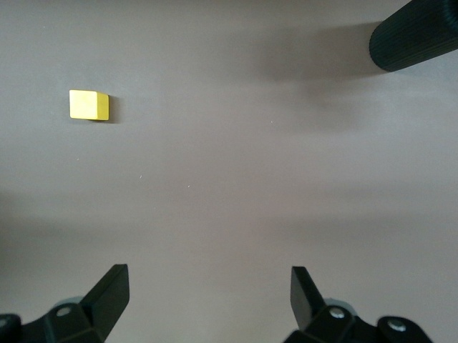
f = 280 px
From the wrist camera view, how far is the black cylinder from the fingertips? I need it in cm. No need to be exact. Say it as you would aloud. forty-one centimetres
From the wrist camera view, how far is the yellow block from the fingertips? I need it in cm. No need to be exact. Say it as you would aloud. forty-four centimetres
